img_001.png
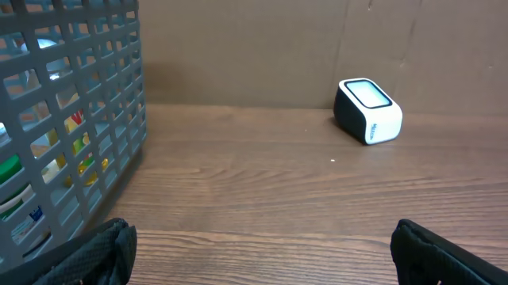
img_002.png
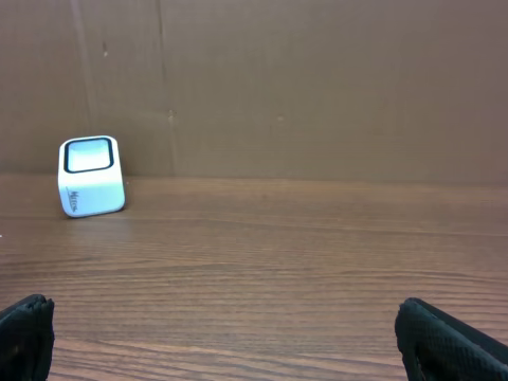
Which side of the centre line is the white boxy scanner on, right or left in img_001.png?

right

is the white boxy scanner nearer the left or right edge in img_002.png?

left

